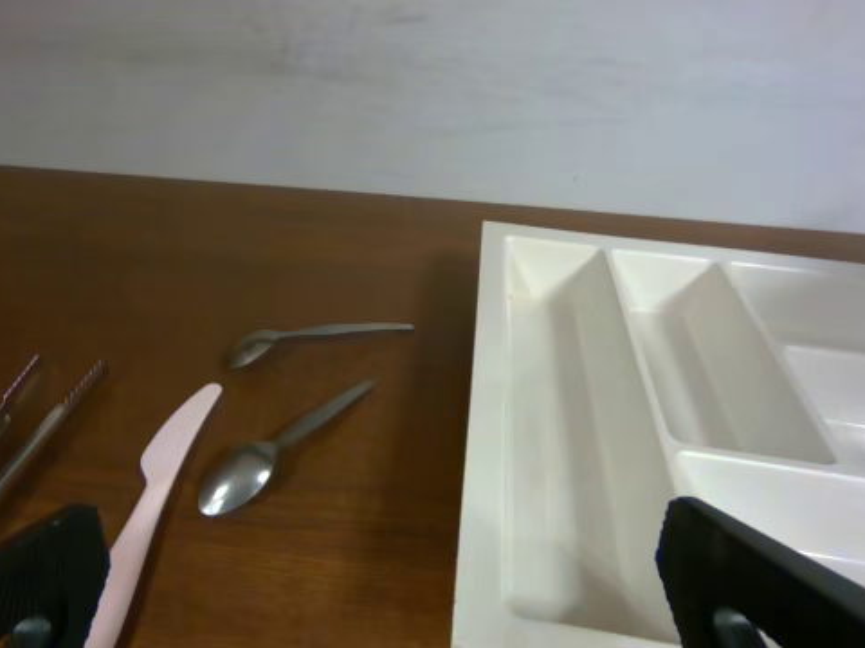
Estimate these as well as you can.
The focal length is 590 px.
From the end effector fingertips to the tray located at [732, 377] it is 358 millimeters.
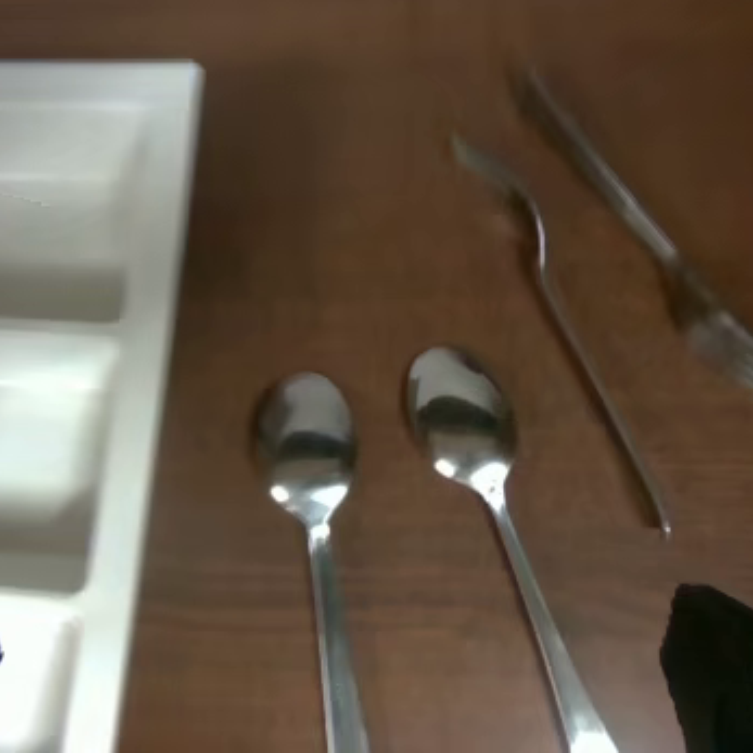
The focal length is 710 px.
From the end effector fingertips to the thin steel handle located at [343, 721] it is 216 millimeters.
